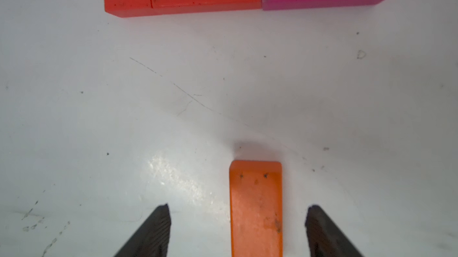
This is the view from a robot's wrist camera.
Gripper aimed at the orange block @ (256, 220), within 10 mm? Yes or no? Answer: No
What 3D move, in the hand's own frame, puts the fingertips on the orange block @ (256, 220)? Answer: Right: 10 mm, down: 21 mm, forward: 15 mm
